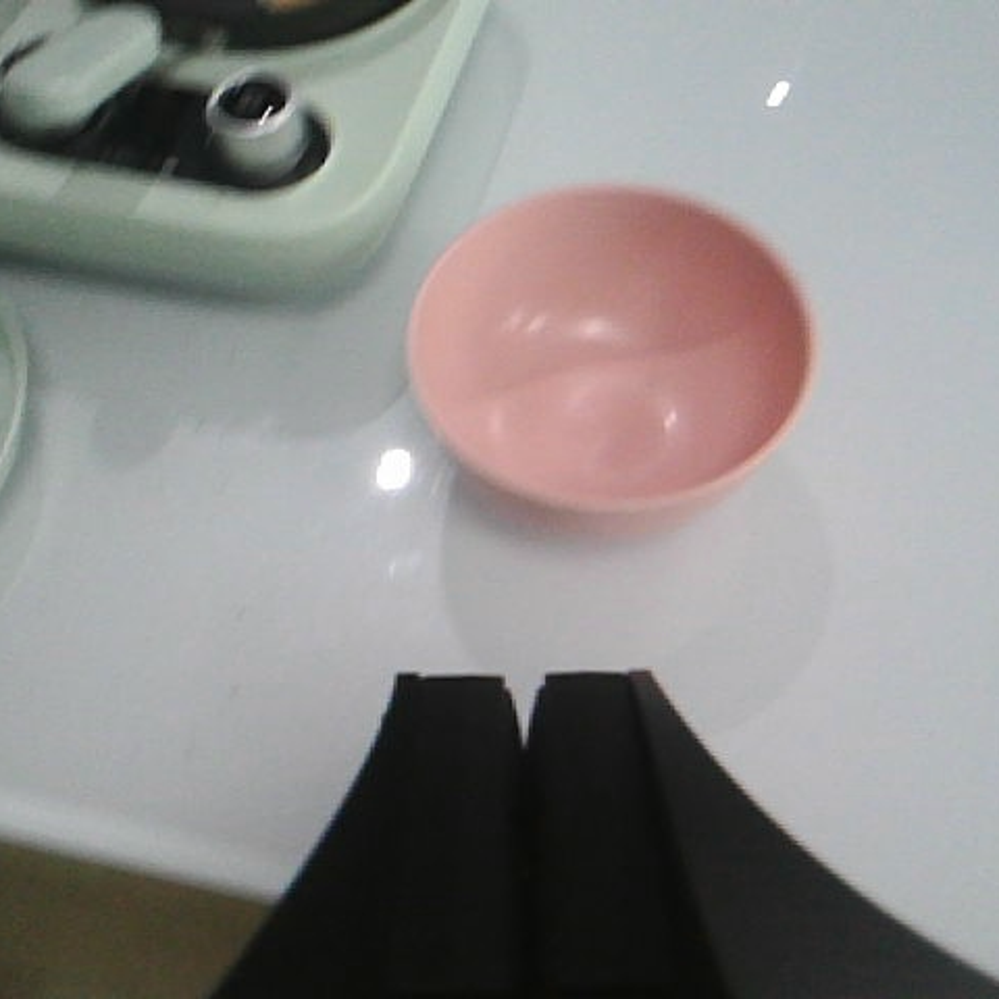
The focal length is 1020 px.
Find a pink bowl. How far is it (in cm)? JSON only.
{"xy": [610, 342], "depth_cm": 39.0}
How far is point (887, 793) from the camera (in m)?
0.317
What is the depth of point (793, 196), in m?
0.460
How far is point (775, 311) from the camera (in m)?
0.366
